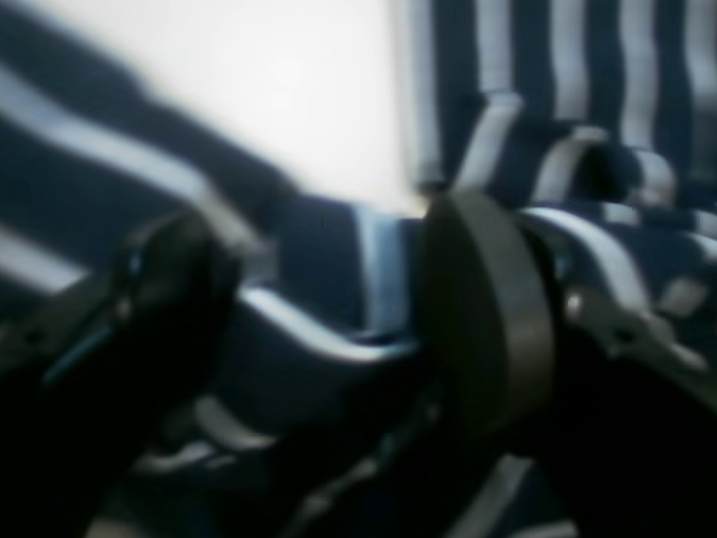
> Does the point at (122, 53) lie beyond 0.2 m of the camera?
No.
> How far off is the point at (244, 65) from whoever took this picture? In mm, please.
139
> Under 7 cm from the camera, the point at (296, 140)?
No.
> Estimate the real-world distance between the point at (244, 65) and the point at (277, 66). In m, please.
0.008
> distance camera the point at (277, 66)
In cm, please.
14.1
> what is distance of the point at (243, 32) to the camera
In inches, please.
5.4
